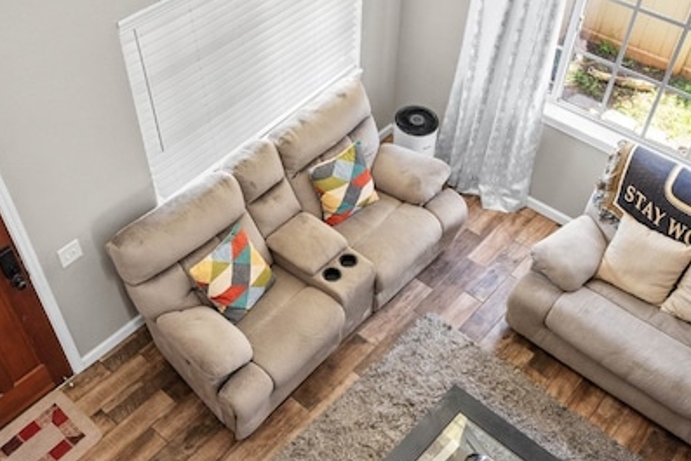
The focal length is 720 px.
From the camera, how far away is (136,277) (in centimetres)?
352

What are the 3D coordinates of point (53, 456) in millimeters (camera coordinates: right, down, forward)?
(-1471, 1140, 3582)

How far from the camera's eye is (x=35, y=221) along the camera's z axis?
3.26m

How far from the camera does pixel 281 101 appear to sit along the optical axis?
439 cm

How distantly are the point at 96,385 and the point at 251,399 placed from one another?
102cm

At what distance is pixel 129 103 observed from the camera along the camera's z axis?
3398mm

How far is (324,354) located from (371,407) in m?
0.38

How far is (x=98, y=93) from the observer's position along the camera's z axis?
3.23m

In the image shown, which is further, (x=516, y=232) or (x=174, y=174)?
(x=516, y=232)

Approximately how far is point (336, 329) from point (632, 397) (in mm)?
1601

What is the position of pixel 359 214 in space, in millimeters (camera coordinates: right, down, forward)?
(85, -92, 4391)

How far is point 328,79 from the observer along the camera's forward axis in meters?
4.68

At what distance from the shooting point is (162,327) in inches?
140

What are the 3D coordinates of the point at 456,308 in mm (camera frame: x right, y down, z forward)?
(680, 480, 4365)

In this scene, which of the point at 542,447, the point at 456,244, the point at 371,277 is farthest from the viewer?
the point at 456,244

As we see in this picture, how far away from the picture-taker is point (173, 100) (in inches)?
143

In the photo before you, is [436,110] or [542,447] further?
[436,110]

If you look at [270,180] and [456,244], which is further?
[456,244]

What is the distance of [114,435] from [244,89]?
1.98m

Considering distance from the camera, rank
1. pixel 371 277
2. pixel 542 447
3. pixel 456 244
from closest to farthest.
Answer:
pixel 542 447 → pixel 371 277 → pixel 456 244

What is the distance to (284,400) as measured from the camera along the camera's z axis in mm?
3842

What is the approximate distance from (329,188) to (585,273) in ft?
4.97

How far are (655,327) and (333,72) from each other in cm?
248
